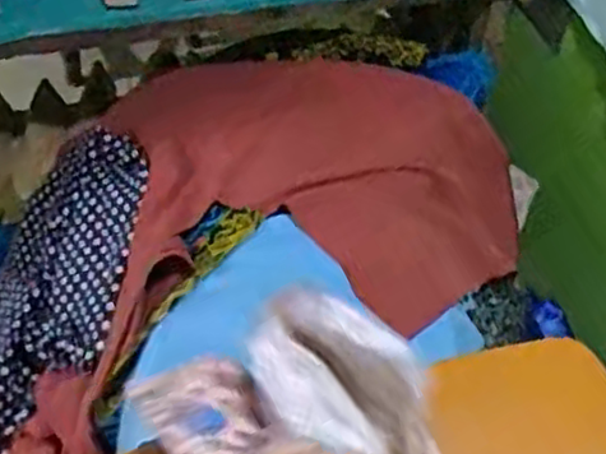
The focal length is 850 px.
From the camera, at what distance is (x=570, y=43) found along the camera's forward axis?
120.9 centimetres

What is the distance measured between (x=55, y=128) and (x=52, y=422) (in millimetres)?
534

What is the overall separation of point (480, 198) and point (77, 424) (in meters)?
0.597

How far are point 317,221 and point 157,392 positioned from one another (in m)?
0.376

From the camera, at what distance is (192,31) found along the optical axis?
118.1 cm

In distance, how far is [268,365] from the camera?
548mm

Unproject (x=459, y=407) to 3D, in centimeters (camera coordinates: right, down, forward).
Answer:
(12.0, 13.6, 66.1)

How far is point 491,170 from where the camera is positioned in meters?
1.082

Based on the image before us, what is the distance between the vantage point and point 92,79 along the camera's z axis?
5.384ft

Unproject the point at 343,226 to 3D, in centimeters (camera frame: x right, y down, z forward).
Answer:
(4.4, -0.2, 91.7)

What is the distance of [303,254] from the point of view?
2.967ft

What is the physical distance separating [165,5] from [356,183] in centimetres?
38.2

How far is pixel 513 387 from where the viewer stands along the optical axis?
658mm

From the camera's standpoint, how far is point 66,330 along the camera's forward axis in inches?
43.91

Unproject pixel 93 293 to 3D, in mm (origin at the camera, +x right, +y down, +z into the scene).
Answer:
(-264, 82, 1110)

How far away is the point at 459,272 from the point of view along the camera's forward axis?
96.6cm
